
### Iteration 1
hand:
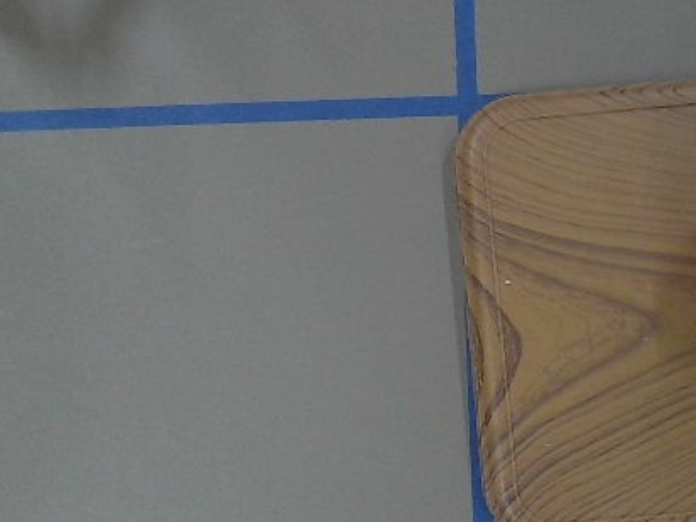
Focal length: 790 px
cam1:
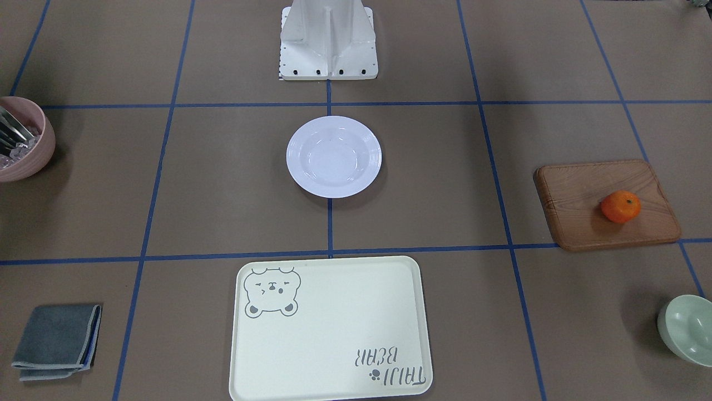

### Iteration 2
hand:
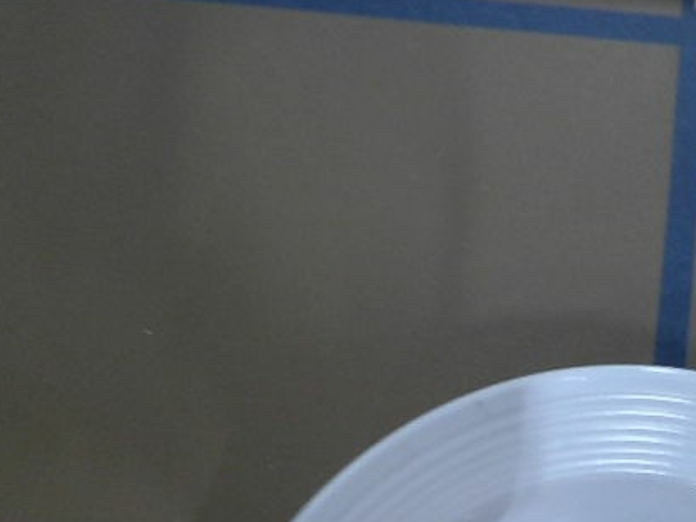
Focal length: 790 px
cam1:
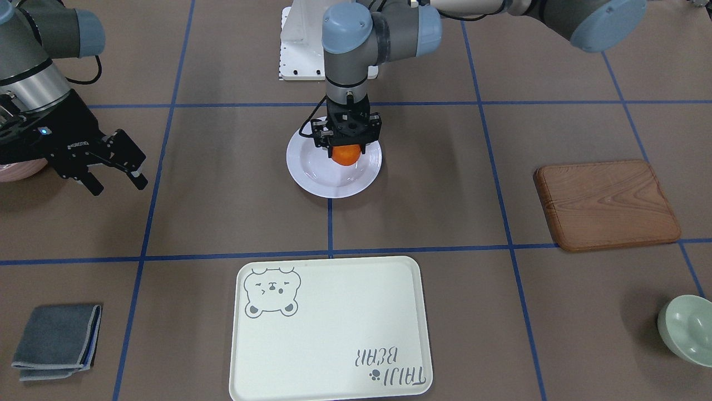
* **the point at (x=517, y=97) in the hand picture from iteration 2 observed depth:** 25 centimeters
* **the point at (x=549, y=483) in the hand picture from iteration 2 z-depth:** 20 centimeters
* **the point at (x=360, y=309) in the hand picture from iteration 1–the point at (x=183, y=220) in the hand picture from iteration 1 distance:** 10 centimeters
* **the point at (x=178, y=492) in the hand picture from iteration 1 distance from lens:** 38 centimeters
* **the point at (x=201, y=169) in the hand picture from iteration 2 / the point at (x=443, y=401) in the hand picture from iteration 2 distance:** 10 centimeters
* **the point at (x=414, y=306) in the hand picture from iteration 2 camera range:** 24 centimeters
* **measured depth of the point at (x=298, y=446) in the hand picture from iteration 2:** 24 centimeters
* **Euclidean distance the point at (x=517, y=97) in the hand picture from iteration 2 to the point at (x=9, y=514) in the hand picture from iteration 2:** 20 centimeters
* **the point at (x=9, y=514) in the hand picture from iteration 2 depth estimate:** 24 centimeters
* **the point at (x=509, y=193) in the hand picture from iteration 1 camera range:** 37 centimeters
